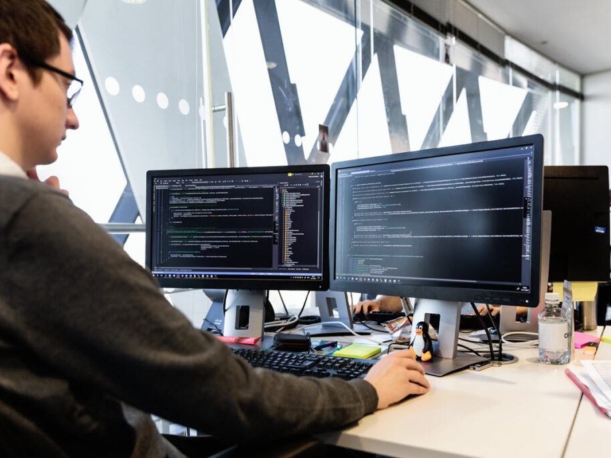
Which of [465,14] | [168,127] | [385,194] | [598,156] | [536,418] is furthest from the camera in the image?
[598,156]

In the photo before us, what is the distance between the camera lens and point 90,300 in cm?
58

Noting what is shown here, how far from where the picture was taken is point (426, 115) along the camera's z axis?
5008 mm

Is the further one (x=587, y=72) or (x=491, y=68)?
(x=587, y=72)

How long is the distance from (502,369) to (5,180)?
1093mm

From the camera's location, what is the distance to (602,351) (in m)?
1.40

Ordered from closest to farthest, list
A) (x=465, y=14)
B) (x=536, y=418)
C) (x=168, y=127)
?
(x=536, y=418)
(x=168, y=127)
(x=465, y=14)

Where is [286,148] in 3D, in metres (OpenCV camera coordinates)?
(-0.13, -0.54, 3.45)

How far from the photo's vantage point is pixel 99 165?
2355mm

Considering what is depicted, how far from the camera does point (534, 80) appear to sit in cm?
719

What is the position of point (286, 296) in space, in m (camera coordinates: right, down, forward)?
(-0.09, 0.32, 2.40)

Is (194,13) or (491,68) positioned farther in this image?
(491,68)

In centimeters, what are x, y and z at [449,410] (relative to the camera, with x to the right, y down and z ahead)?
(26, 33, 92)

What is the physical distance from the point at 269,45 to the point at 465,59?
2.99m

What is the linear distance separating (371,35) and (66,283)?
4.09 m

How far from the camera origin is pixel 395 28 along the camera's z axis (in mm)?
4524

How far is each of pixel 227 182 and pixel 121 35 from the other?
1304 millimetres

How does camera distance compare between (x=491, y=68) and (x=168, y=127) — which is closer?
(x=168, y=127)

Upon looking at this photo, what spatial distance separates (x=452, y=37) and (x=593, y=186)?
3956mm

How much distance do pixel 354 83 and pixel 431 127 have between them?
140 centimetres

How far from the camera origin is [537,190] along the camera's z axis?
107 centimetres

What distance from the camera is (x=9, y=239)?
1.87 feet

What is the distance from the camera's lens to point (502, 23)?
608 cm
